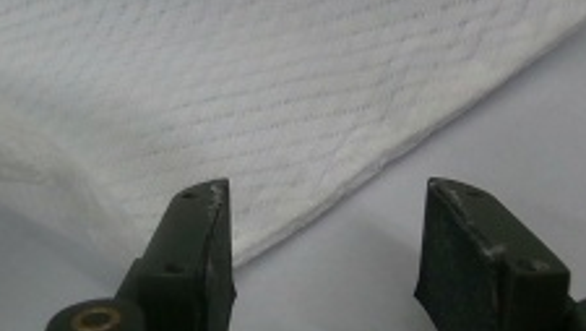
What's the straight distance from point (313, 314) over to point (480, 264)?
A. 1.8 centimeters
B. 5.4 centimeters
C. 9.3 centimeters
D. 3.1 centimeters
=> B.
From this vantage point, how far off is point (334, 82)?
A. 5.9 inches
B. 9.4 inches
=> A.
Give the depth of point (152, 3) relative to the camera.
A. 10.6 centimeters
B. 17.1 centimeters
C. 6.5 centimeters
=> B.
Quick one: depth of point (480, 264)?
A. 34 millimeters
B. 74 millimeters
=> B.
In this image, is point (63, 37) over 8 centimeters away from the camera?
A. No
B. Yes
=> B.
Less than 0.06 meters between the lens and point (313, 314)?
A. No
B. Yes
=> A.
